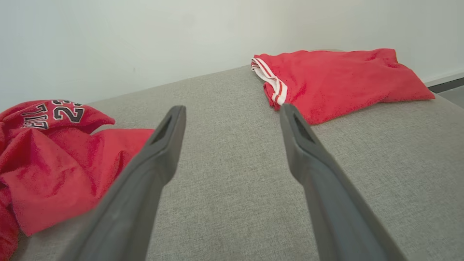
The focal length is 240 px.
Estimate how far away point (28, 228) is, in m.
0.188
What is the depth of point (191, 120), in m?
0.317
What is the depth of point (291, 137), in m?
0.091
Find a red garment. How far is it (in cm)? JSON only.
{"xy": [331, 82], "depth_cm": 30.9}
